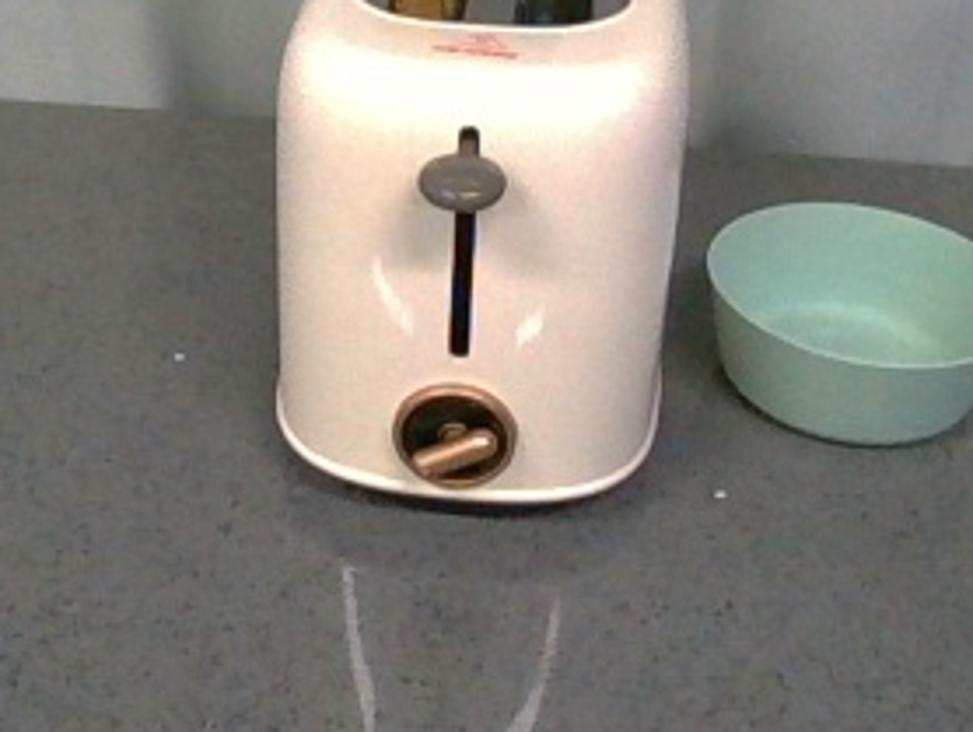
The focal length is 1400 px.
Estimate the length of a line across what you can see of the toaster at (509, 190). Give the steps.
Real size: about 12.0 cm
Edge pixels: (277, 174), (675, 203)
Size in pixels = sqrt((675 - 277)^2 + (203 - 174)^2) = 399 px
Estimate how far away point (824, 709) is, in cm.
40.5
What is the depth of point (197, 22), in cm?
74.8
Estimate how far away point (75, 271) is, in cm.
61.6
